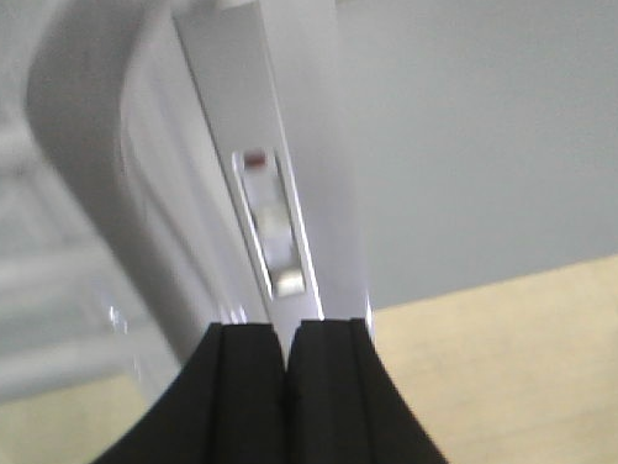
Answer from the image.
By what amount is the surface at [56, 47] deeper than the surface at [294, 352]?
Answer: About 4.3 cm.
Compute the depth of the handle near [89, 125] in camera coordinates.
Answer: About 16.8 cm.
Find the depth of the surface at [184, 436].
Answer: About 8.4 cm.
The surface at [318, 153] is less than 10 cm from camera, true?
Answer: Nope.
